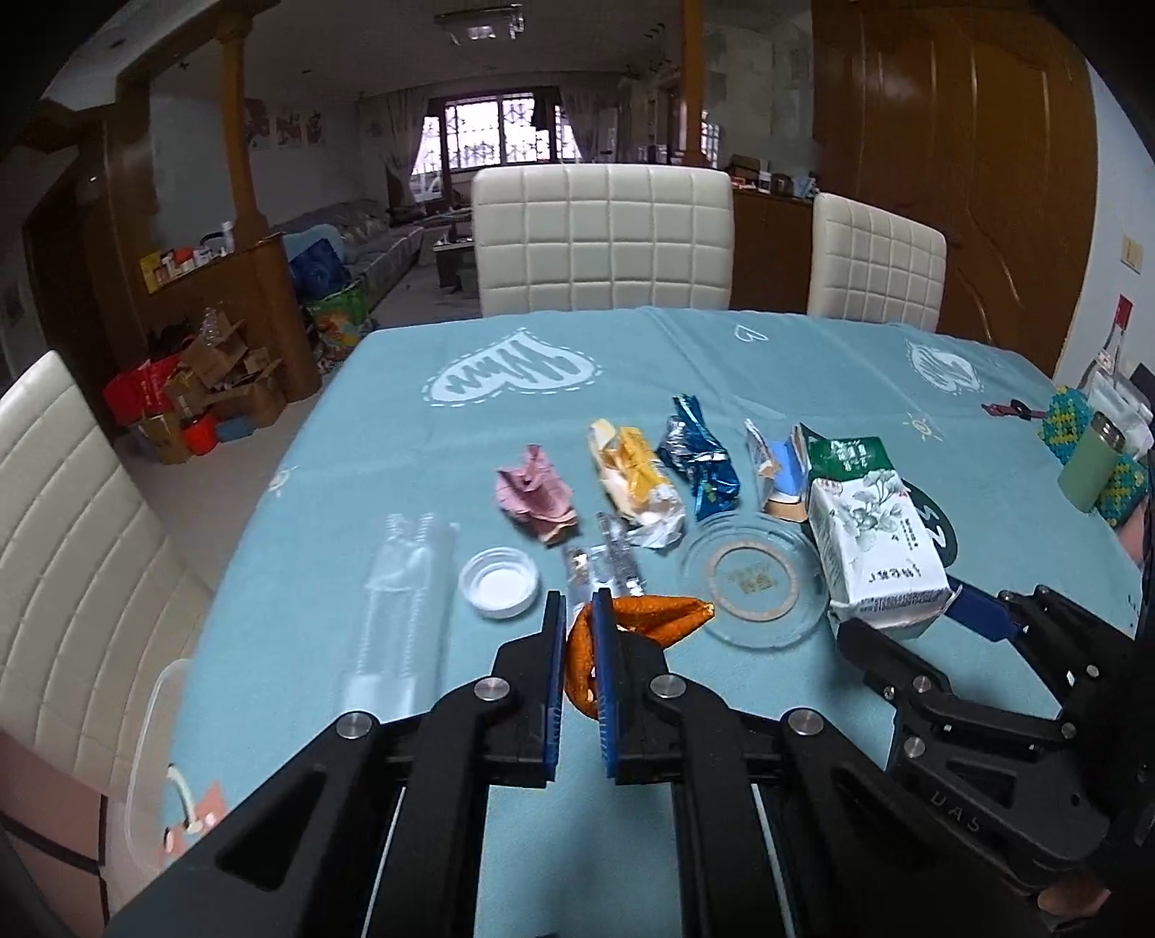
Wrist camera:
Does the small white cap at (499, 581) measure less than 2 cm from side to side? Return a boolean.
False
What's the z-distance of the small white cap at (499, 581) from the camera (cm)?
22.7 cm.
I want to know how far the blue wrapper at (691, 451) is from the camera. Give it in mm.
281 mm.
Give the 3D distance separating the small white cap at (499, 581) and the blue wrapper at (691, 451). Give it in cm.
14.7 cm.
